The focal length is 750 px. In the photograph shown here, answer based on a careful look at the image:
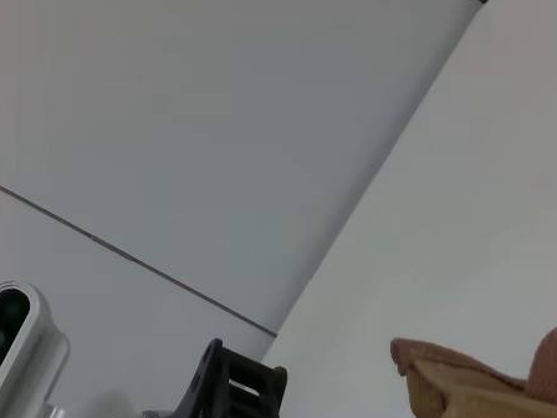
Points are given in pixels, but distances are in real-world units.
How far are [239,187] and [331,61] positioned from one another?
0.149m

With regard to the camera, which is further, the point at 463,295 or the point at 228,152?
the point at 228,152

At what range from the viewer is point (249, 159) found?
0.728 metres

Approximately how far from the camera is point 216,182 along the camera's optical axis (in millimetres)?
722

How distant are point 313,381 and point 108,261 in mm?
221

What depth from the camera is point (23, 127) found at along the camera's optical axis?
653 mm

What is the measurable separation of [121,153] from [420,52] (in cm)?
31.1

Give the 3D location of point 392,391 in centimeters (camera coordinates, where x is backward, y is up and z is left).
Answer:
(-56.9, -13.7, -8.5)

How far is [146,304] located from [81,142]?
0.551 ft

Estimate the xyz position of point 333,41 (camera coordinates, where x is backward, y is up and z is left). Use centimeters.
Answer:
(-73.0, 15.9, -5.2)

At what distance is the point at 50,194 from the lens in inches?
26.47

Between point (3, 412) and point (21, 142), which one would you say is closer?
point (3, 412)

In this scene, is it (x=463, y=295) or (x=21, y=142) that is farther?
(x=21, y=142)

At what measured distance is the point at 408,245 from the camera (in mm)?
645

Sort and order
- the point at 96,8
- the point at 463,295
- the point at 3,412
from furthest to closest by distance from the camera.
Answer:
the point at 96,8 > the point at 463,295 > the point at 3,412

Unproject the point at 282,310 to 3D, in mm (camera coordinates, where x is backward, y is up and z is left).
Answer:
(-774, -105, -5)

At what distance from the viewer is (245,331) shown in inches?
30.17

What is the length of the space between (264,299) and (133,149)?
20.4cm

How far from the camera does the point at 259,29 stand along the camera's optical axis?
2.310ft

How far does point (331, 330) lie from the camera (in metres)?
0.684

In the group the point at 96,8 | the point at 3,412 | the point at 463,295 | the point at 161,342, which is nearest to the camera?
the point at 3,412

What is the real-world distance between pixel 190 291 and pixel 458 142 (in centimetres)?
28.8

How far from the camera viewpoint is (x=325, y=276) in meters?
0.741
